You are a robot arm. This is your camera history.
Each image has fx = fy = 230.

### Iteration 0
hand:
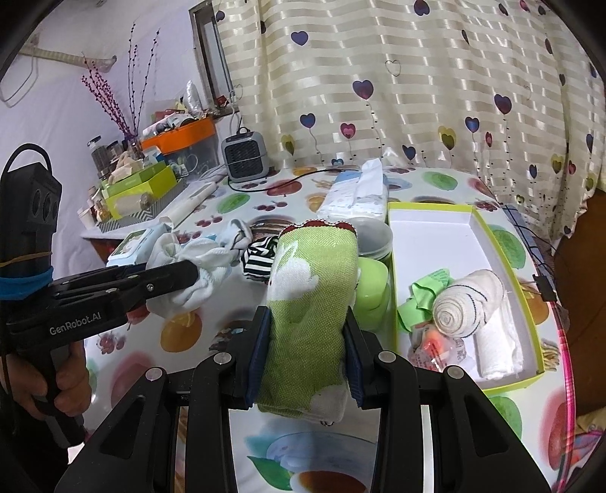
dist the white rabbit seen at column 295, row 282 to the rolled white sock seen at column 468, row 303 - 0.133 m
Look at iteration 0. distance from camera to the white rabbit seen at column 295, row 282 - 0.117 m

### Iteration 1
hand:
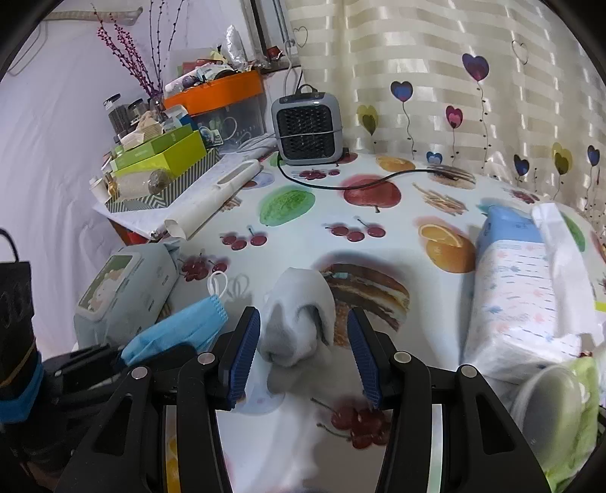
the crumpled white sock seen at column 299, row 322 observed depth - 0.140 m
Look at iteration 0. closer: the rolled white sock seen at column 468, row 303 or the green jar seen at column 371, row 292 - the rolled white sock
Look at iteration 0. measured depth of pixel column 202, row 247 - 0.165 m
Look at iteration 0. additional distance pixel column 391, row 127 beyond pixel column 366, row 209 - 0.317 m
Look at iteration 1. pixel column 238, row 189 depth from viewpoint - 0.383 m
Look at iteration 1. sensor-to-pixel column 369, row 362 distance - 0.079 m
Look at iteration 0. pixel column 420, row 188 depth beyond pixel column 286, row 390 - 0.341 m
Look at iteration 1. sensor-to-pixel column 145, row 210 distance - 0.445 m
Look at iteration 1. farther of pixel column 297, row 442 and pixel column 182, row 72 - pixel column 182, row 72
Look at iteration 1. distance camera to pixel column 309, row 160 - 0.401 m
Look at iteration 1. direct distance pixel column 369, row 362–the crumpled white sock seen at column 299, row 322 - 0.067 m
